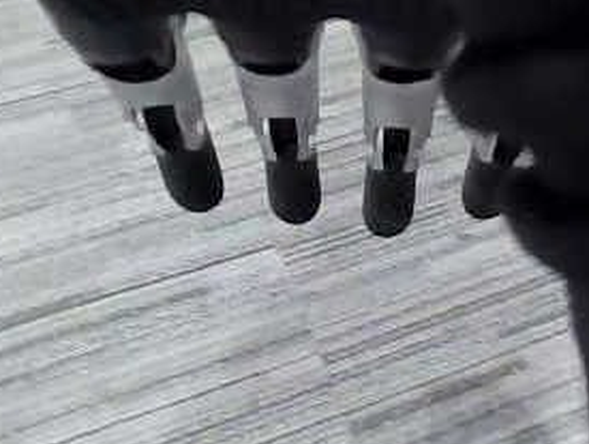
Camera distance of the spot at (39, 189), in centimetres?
about 66.9 cm
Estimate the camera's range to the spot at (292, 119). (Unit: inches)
about 6.5 in
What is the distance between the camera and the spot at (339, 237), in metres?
about 0.625 m
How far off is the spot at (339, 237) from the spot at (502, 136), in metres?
about 0.569 m
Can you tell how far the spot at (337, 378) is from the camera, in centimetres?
about 55.7 cm
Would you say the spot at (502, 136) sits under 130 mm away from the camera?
yes
